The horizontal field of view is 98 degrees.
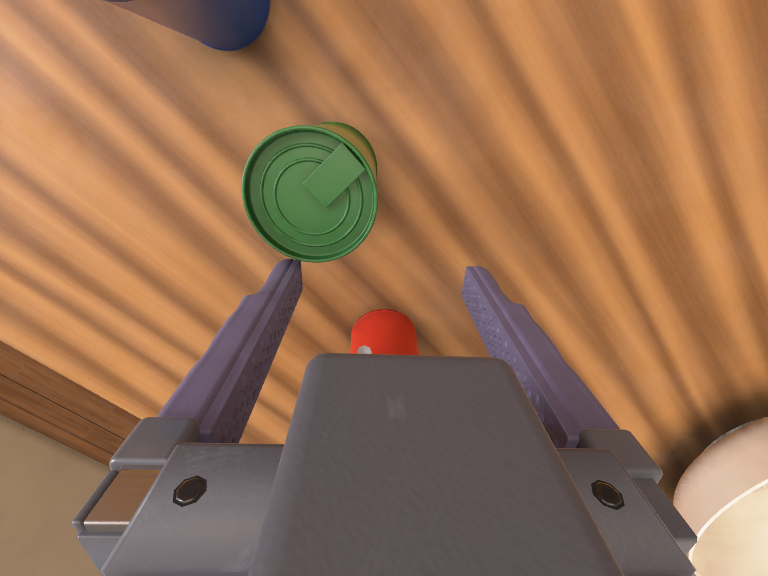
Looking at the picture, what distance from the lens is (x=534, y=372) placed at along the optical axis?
9.7 centimetres

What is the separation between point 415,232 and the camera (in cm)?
25.3

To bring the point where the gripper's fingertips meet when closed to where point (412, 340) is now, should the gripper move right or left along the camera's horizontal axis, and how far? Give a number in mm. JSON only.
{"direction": "right", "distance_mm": 23}

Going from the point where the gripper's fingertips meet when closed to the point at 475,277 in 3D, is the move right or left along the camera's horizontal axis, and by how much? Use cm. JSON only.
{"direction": "right", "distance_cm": 4.2}

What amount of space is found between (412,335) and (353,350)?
4.9 centimetres

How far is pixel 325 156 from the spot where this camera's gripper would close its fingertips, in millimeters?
63

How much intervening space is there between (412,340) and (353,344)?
47mm

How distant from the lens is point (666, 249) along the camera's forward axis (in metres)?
0.264

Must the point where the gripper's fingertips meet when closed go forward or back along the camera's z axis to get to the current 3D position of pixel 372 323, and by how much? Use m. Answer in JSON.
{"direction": "forward", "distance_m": 0.099}

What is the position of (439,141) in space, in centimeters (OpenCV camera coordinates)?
(3.7, -9.8, 22.5)

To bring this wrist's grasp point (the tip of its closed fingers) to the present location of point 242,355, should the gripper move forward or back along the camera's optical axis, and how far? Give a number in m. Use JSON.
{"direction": "back", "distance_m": 0.071}

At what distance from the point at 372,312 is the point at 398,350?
0.178 ft

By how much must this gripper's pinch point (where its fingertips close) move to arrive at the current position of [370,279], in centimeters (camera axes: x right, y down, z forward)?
(-1.1, -0.2, 10.2)

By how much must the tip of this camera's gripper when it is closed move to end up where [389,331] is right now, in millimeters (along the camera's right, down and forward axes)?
(4, 38, 86)

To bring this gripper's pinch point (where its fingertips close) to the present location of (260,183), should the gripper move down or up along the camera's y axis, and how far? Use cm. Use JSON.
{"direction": "up", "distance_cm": 3.9}

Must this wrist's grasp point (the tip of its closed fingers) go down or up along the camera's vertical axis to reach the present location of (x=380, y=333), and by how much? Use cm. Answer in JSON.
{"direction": "down", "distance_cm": 3.9}

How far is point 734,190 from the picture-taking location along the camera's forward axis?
244mm

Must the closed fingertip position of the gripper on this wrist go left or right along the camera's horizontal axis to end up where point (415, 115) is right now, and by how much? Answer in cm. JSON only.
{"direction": "right", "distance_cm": 2.1}

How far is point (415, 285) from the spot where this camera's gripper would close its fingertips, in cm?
10.8

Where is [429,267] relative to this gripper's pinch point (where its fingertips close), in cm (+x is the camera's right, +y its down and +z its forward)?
(3.7, -1.1, 9.8)
